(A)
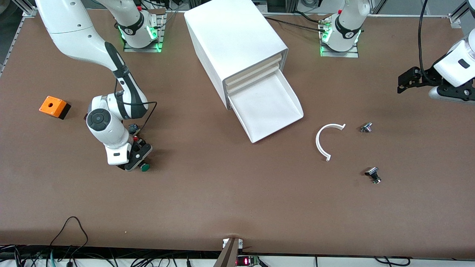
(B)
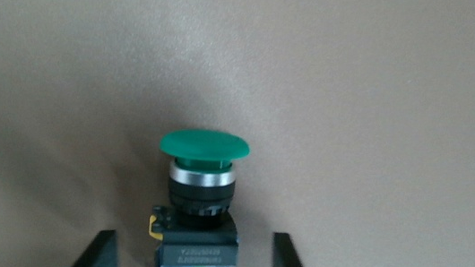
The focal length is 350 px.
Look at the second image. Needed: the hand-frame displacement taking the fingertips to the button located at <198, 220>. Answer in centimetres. 0.2 cm to the right / 2.1 cm up / 1.6 cm back
